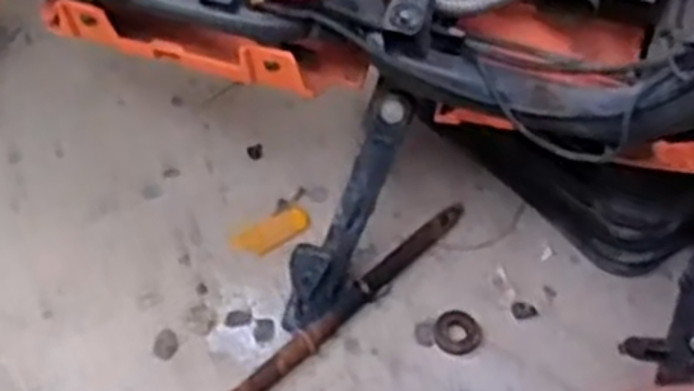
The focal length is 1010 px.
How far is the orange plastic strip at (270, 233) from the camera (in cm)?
79.7
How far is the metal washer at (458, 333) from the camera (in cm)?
75.4
